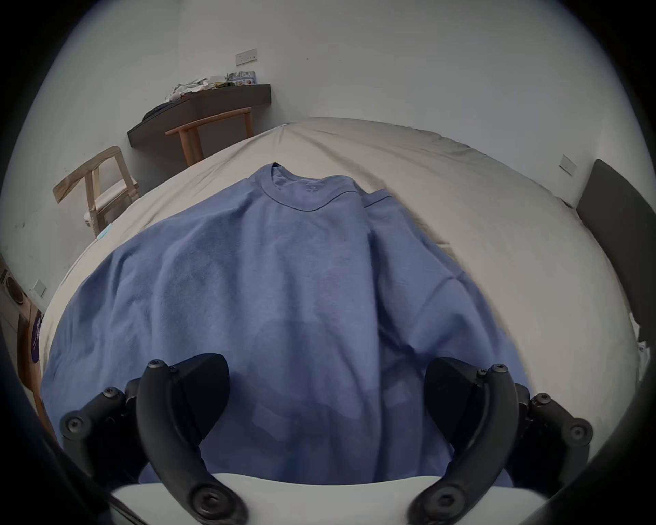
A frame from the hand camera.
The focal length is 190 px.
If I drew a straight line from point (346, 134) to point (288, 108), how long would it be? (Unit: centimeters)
68.9

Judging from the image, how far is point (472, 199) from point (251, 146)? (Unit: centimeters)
57.6

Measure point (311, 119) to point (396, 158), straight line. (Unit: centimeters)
86.1

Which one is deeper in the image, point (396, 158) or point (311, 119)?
point (311, 119)

